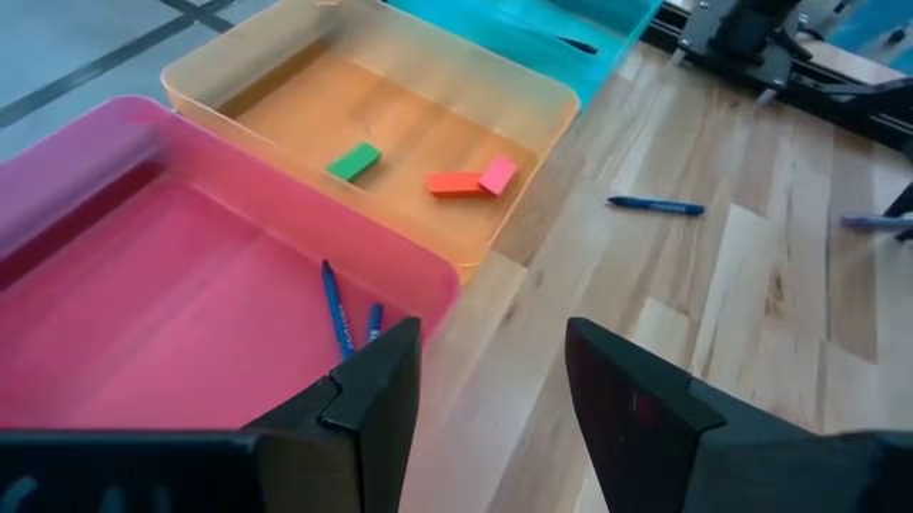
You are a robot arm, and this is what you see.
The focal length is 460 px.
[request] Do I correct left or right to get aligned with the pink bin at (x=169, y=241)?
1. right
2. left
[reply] 2
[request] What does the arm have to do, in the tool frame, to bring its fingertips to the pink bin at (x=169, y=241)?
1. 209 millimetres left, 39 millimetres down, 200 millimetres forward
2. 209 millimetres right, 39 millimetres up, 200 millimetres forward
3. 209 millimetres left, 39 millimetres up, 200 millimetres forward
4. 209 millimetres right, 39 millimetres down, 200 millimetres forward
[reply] 1
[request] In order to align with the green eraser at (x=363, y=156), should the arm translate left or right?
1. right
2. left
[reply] 2
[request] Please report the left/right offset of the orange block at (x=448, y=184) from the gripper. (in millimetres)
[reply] 20 millimetres left
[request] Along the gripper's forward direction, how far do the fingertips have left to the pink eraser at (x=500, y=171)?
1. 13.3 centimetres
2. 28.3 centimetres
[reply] 2
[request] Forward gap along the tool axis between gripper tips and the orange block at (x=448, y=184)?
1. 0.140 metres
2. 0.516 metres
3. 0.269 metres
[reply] 3
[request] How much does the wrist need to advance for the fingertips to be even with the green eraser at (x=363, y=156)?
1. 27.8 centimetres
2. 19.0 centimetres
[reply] 1
